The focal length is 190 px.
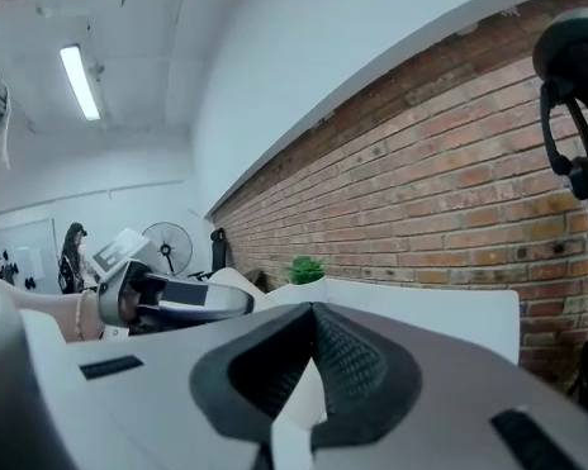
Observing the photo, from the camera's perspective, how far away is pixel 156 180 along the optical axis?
284.8cm

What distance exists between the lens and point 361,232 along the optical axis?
0.78m

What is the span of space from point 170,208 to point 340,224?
313.7cm

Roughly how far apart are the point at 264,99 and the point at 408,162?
83.2 cm

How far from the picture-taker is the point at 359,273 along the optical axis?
2.758ft

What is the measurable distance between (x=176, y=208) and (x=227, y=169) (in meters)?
2.00

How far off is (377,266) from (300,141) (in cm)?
73.7

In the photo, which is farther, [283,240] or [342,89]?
[283,240]

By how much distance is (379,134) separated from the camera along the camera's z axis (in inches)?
23.32

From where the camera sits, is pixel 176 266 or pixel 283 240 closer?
pixel 283 240

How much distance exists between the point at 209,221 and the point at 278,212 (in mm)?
2392

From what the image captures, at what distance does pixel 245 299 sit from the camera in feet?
0.54

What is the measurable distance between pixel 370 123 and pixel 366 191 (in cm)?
26.7

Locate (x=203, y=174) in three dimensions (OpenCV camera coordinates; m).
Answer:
(-1.276, -0.819, 2.477)

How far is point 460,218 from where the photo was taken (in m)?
0.45

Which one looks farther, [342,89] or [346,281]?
[346,281]

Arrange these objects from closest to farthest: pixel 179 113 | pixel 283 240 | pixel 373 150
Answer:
pixel 373 150
pixel 283 240
pixel 179 113

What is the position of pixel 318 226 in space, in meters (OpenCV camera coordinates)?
(0.130, -0.046, 0.999)

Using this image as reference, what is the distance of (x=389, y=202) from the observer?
63.6 cm

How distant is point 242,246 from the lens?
213.3 cm

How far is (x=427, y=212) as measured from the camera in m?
0.53

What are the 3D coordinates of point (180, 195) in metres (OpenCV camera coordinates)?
(-1.970, -0.635, 3.047)

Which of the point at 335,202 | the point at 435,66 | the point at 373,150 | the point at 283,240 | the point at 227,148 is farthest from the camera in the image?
the point at 227,148
